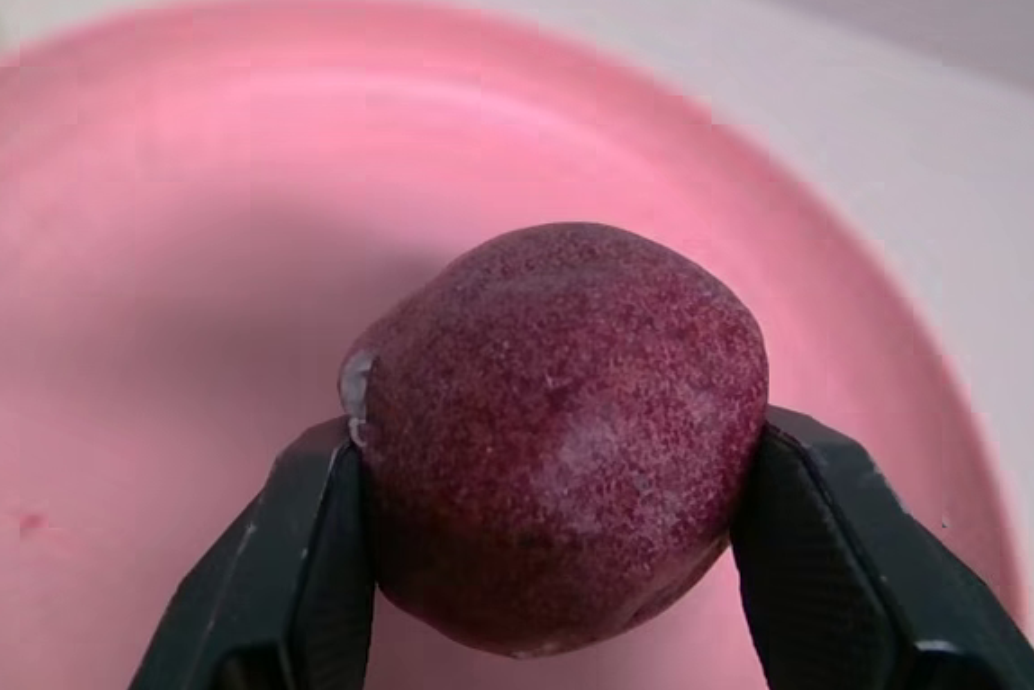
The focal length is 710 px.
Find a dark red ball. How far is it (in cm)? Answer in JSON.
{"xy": [555, 406], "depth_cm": 7.4}
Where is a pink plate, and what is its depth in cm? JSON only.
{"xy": [166, 208], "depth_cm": 14.3}
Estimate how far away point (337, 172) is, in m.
0.16
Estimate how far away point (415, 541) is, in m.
0.08
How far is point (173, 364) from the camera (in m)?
0.13
